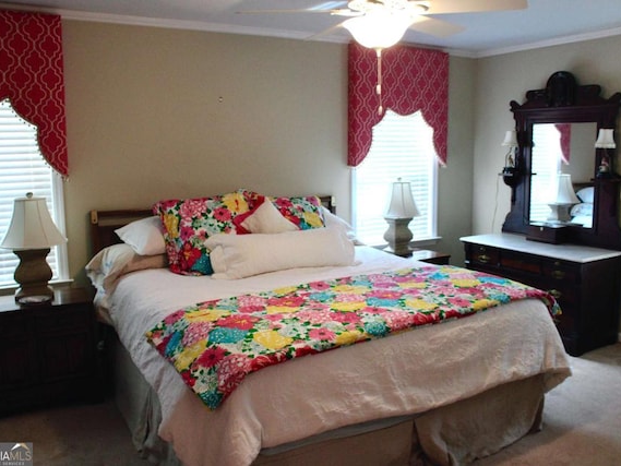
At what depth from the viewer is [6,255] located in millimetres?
3613

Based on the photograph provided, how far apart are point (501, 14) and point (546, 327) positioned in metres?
2.09

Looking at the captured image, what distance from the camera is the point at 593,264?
408cm

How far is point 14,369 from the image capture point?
3.23 meters

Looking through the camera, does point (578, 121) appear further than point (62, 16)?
Yes

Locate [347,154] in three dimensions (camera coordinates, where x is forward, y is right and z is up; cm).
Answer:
(473, 30, 64)

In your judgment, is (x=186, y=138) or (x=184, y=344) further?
(x=186, y=138)

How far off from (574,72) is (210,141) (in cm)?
287

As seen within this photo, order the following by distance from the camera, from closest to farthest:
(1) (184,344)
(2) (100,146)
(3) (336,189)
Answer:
1. (1) (184,344)
2. (2) (100,146)
3. (3) (336,189)

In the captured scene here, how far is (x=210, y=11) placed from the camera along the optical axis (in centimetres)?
365

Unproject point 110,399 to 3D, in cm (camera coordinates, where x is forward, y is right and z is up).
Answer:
(350, -120, -100)

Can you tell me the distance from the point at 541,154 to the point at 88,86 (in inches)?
137

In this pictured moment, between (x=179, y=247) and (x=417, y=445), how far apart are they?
178 cm

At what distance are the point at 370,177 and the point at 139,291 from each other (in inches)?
95.2

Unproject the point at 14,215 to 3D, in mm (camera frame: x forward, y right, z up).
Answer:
(3315, -1684, 99)

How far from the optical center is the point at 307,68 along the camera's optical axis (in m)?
4.46

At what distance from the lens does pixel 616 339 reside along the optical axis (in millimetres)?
4380

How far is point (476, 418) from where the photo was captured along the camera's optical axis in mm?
2818

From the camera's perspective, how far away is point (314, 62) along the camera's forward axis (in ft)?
14.7

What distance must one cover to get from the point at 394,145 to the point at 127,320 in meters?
2.85

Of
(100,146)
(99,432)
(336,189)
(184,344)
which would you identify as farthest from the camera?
(336,189)

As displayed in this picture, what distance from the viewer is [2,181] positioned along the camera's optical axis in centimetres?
356

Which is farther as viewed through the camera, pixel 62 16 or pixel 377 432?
pixel 62 16
